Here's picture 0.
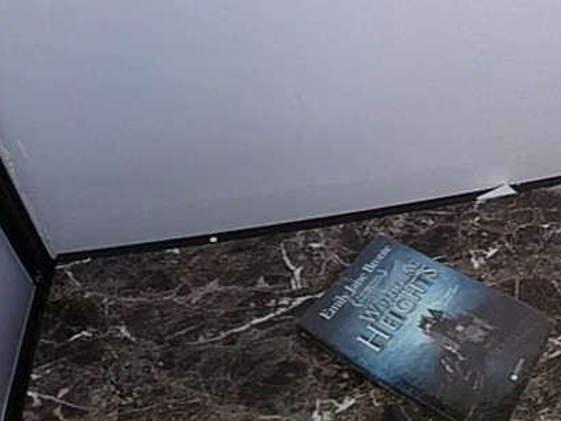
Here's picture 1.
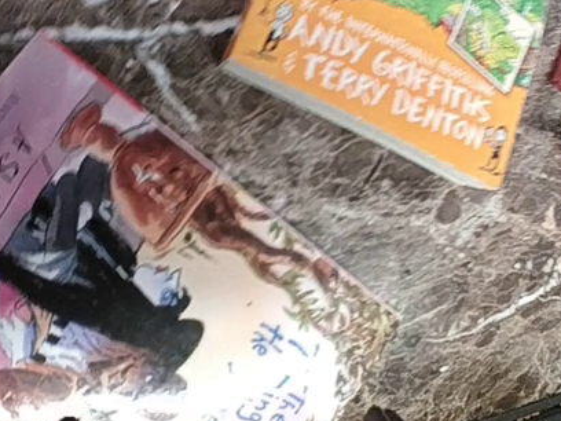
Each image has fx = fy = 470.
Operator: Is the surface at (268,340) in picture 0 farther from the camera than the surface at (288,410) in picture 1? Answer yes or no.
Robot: yes
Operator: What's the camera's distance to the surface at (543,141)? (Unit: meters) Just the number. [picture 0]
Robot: 0.584
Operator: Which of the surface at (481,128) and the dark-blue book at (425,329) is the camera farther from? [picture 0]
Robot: surface at (481,128)
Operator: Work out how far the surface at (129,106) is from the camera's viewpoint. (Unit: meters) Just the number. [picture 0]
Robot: 0.468
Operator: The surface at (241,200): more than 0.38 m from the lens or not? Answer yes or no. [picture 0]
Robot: yes
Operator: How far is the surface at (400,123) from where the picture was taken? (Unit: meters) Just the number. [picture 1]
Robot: 0.178
